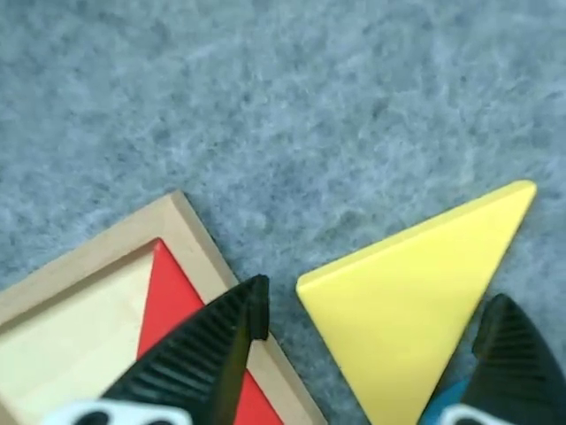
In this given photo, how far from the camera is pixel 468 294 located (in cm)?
10.9

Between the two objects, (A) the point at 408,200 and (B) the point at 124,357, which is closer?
(A) the point at 408,200

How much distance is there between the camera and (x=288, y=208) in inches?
4.59

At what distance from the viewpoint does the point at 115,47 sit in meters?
0.110

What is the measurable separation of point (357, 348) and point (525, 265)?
0.053 metres

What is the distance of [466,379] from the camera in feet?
0.407

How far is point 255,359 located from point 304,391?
0.022 metres

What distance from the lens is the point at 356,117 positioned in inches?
4.20

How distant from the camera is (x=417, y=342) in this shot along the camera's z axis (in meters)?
0.115

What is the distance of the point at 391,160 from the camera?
10.9 centimetres

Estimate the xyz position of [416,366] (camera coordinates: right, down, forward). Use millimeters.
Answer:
(36, 45, 118)

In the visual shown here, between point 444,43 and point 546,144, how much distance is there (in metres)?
0.037

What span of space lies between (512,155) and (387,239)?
3.9cm

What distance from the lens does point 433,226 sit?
107 millimetres

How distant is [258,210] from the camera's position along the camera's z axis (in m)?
0.118

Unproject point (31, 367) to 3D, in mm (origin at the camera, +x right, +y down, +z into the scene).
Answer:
(-95, 56, 145)

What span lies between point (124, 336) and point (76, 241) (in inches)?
1.40

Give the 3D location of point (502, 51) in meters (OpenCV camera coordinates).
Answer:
(0.051, -0.039, 0.098)

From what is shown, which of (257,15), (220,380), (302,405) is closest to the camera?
(220,380)

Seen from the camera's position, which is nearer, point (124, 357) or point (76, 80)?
point (76, 80)

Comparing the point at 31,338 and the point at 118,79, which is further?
the point at 31,338

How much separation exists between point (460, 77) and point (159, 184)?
0.088m

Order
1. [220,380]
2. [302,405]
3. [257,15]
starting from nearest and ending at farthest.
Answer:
[220,380]
[257,15]
[302,405]
